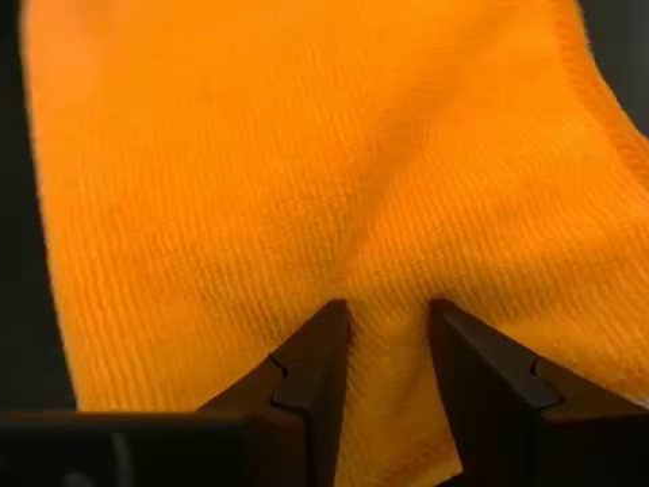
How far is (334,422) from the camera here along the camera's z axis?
8.3 cm

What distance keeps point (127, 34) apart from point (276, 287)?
8.2 cm

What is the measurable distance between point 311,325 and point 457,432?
3.6 cm

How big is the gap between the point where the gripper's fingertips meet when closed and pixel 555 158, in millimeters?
61

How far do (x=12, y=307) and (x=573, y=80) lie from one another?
6.35 inches

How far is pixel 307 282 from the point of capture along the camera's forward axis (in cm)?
10.5

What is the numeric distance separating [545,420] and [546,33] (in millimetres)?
119

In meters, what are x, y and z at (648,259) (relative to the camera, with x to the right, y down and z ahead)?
(0.078, 0.004, 0.101)

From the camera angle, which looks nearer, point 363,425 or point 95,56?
point 363,425

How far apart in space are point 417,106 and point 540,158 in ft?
0.116

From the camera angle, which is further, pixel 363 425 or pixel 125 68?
pixel 125 68

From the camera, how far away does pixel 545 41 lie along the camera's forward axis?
0.413ft

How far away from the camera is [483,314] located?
0.103 m

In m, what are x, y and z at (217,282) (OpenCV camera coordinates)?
(-0.025, 0.009, 0.104)

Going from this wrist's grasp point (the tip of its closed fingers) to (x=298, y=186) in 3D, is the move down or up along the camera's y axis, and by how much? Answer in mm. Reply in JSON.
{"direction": "up", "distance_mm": 34}

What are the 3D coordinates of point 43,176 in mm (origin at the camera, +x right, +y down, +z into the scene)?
(-69, -16, 110)

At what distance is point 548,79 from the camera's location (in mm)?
122

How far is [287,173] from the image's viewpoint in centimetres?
11.1

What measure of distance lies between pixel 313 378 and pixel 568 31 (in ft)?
0.418

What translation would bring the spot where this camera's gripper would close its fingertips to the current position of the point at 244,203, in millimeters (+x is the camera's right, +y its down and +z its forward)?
(-36, -30, 0)

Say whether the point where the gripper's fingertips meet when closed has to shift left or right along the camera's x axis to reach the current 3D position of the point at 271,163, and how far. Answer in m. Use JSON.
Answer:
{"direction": "left", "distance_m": 0.030}

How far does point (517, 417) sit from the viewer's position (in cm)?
6.1

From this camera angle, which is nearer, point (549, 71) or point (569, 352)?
point (569, 352)

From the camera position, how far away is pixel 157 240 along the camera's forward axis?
10.6 cm

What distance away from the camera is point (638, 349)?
0.096 meters
